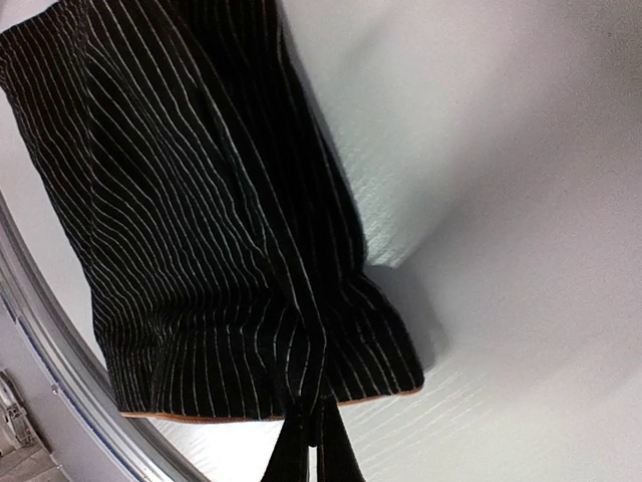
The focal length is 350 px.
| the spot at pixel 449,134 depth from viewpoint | 9 centimetres. |
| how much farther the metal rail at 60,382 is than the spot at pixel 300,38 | 15 centimetres. |
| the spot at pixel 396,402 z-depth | 12 centimetres. |
